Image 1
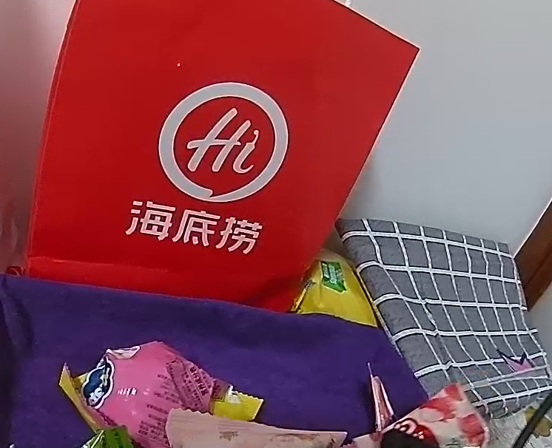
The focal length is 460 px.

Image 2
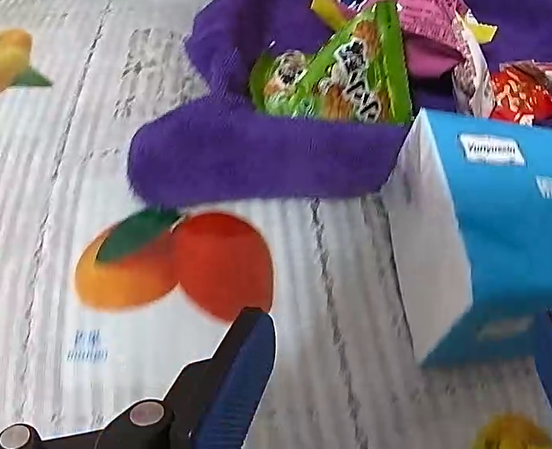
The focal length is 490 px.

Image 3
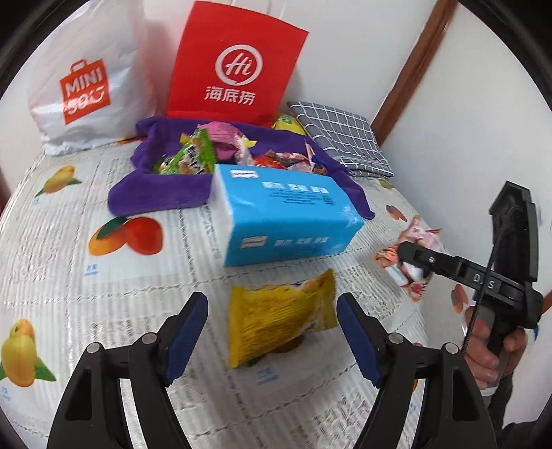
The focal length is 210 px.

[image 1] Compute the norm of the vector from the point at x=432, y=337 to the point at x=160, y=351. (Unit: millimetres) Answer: 292 millimetres
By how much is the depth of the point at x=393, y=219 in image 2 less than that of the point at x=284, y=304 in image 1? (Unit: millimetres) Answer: 176 millimetres
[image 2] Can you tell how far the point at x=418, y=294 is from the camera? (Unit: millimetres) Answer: 181 millimetres
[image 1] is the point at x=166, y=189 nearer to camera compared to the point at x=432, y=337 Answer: yes
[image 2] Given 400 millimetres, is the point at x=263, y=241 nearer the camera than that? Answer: yes
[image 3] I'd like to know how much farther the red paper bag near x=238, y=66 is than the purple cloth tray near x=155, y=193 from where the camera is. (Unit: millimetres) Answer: 87 millimetres
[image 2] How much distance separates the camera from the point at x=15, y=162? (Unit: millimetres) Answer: 214 millimetres
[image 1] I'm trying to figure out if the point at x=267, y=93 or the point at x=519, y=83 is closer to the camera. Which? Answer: the point at x=267, y=93
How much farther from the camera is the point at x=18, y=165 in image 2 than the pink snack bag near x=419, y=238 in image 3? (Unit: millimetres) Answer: 38 millimetres
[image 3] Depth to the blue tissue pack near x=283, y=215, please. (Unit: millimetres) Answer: 177 millimetres
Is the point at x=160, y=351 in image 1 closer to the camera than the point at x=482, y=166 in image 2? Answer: no
